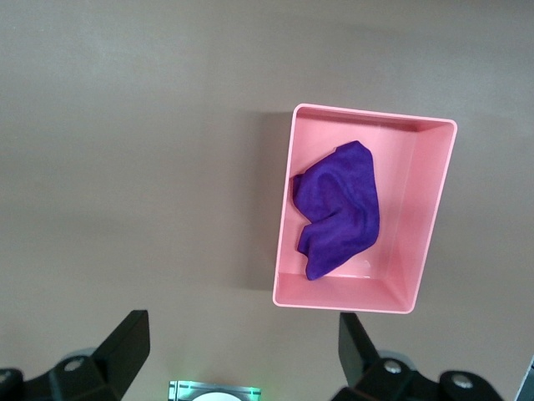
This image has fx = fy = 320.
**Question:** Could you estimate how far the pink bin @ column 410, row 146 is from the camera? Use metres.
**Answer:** Roughly 0.568 metres.

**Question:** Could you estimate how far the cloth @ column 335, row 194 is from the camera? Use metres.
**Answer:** Roughly 0.550 metres.

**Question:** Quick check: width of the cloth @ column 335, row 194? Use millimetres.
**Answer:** Around 134 millimetres across.

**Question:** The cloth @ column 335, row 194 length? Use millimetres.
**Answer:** My estimate is 205 millimetres.

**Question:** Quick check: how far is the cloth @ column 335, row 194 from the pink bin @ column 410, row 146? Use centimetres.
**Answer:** Looks like 16.3 centimetres.

